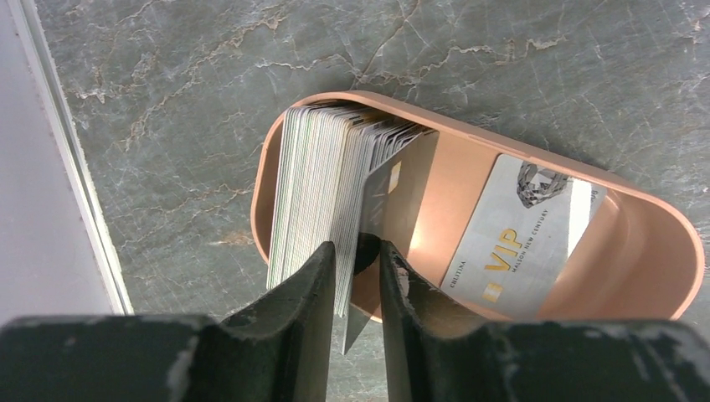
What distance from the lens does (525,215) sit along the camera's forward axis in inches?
7.18

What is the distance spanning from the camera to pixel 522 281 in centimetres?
19.3

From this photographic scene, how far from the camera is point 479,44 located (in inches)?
6.63

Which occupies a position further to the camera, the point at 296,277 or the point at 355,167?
the point at 355,167

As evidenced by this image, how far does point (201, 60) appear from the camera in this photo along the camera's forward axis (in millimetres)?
201

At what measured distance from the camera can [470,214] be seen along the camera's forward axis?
0.191 meters

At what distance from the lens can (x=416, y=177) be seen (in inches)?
6.63

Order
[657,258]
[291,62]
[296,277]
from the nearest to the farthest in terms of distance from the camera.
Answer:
[296,277]
[657,258]
[291,62]

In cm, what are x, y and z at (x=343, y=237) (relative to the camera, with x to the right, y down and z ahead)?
(-0.6, 1.3, 13.3)

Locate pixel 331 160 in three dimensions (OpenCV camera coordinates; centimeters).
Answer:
(-1.0, -1.5, 12.9)

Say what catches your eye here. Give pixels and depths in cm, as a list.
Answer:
- tray (656, 260): 15.4 cm

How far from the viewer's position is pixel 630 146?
16.8cm

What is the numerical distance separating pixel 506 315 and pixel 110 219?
0.271 meters

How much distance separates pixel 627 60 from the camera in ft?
0.516

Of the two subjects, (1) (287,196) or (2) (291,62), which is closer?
(1) (287,196)

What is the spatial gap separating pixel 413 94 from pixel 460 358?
0.163 m

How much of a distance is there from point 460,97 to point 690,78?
95 mm

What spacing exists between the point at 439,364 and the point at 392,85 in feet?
0.526
